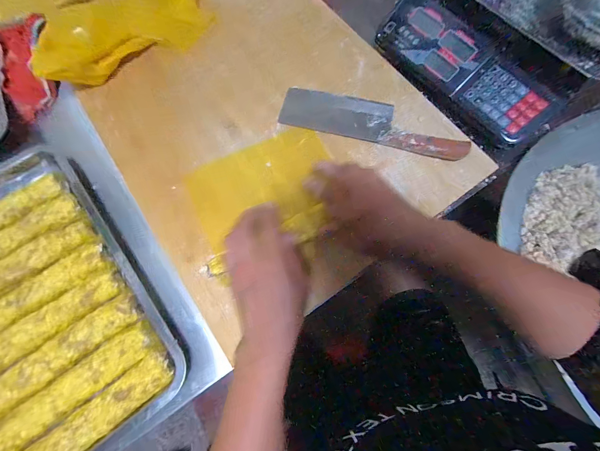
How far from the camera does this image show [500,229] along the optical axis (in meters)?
0.406

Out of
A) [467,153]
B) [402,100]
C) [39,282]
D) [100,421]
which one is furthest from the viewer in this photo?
[402,100]

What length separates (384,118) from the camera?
43.0 cm

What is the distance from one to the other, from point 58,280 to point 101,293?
0.061m

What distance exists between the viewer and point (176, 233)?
1.227 ft

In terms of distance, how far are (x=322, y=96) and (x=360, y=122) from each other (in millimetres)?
84

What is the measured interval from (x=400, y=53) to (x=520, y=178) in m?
0.300

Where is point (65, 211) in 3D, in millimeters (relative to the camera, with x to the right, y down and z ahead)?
(-331, -20, 377)

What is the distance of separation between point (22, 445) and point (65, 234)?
0.237 meters

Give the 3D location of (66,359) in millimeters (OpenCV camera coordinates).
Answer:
(-275, 158, 314)

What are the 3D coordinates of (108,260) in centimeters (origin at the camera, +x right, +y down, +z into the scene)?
(-25.6, 4.6, 35.6)

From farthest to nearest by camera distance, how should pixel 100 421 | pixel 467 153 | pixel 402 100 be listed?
pixel 402 100
pixel 467 153
pixel 100 421

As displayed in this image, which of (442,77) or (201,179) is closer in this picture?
(201,179)

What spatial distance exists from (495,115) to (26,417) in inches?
29.06

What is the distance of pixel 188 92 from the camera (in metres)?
0.459

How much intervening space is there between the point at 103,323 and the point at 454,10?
0.692 metres

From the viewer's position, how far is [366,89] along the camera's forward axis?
18.23 inches

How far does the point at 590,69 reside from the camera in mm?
389

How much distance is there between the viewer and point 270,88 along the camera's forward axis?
46.2 cm

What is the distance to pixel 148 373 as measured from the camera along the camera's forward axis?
0.312 m

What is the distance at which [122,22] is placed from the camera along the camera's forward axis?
1.463 ft

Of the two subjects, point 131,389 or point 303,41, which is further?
point 303,41

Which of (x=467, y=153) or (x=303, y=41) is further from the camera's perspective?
(x=303, y=41)
